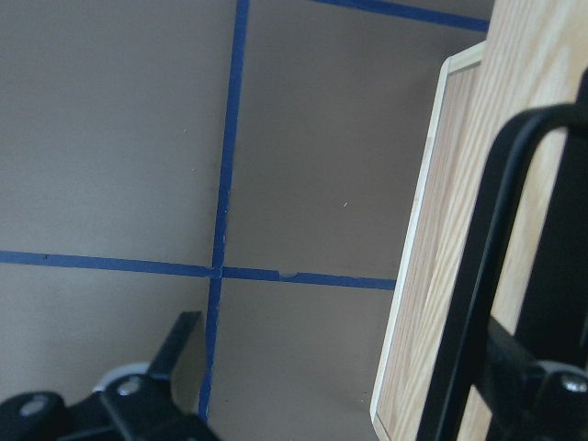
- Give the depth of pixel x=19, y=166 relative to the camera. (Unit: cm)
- It's roughly 34.0 cm from the lens.
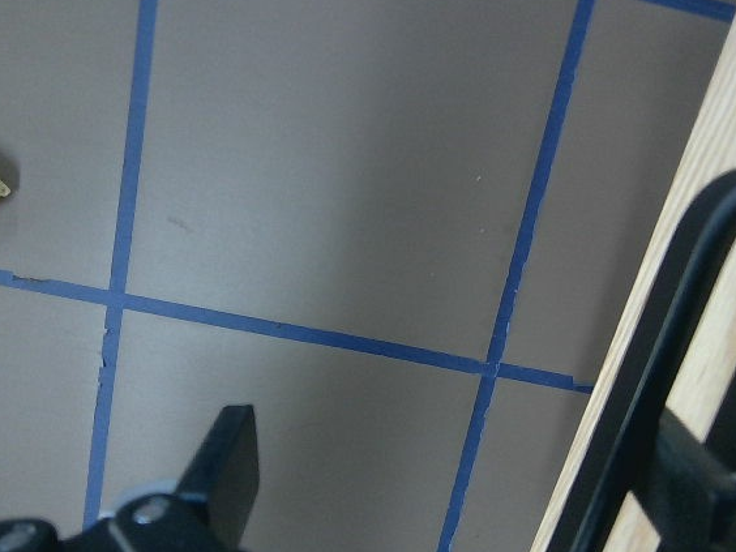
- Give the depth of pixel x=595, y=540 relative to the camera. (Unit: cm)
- It's roughly 12.7 cm from the lens.
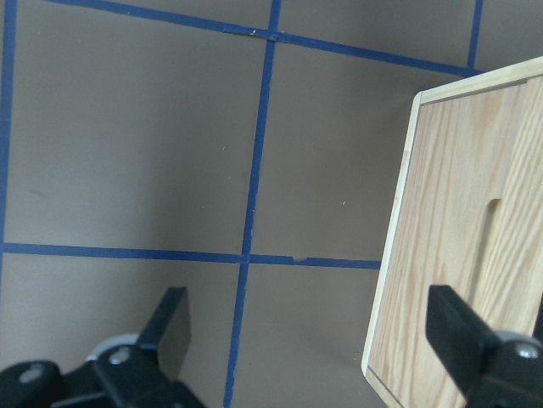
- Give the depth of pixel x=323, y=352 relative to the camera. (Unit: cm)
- It's roughly 46.9 cm from the lens.
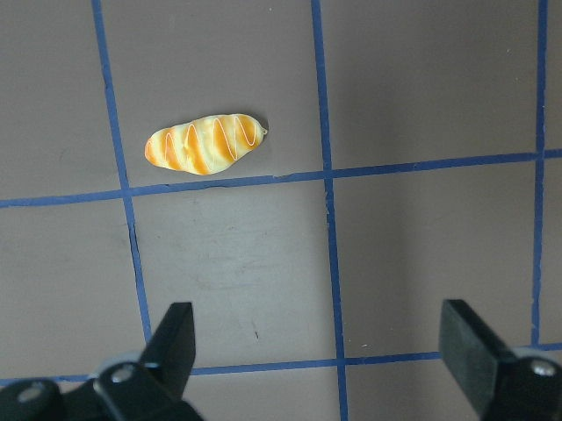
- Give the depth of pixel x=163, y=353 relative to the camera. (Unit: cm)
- It's roughly 10.9 cm from the lens.
